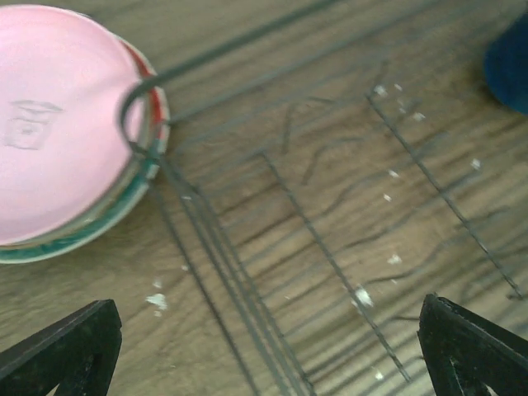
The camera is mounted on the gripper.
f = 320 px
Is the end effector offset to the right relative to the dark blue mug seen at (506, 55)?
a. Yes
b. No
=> b. No
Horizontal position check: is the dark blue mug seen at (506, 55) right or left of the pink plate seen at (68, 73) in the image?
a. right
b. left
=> a. right
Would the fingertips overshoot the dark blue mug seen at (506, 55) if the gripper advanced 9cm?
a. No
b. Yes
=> a. No
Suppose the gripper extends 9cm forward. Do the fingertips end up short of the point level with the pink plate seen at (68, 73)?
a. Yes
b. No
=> a. Yes
